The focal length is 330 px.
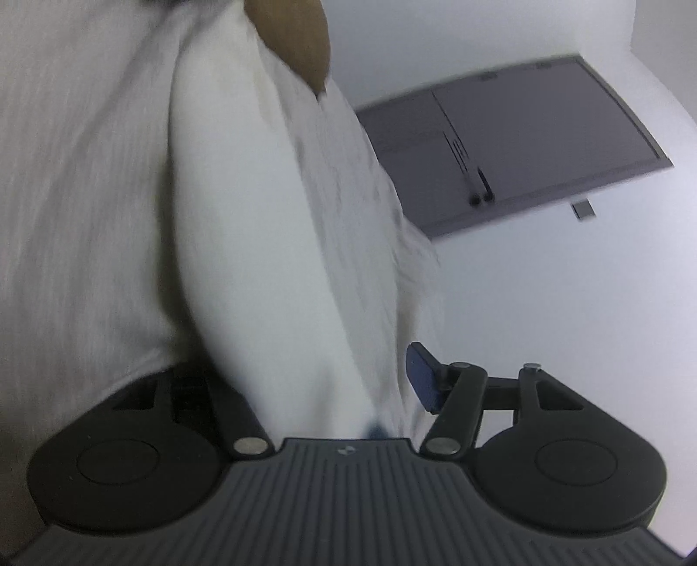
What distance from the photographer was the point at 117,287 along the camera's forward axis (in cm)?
8.6

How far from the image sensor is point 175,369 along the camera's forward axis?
0.095 metres

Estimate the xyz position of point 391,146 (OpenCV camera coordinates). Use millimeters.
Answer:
(226, -628, 1522)

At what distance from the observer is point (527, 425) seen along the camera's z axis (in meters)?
0.061

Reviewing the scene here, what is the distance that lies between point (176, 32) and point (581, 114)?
5.769 ft

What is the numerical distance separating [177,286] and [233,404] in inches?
1.94

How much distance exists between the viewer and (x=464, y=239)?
120.6 centimetres

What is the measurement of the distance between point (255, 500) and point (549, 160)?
153.3cm

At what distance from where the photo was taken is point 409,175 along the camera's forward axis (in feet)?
4.645

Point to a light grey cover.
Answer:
(65, 196)

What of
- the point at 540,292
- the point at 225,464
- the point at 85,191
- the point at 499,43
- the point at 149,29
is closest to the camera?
the point at 225,464

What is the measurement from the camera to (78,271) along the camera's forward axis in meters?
0.073

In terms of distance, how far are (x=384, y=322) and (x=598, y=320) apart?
1013mm

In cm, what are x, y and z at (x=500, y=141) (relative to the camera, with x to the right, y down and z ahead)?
(71.0, -60.8, 129.0)

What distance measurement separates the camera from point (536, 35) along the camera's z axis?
1.207 metres

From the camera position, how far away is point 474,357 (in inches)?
40.81

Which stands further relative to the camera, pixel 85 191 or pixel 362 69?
pixel 362 69

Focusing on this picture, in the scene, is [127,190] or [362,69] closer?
[127,190]
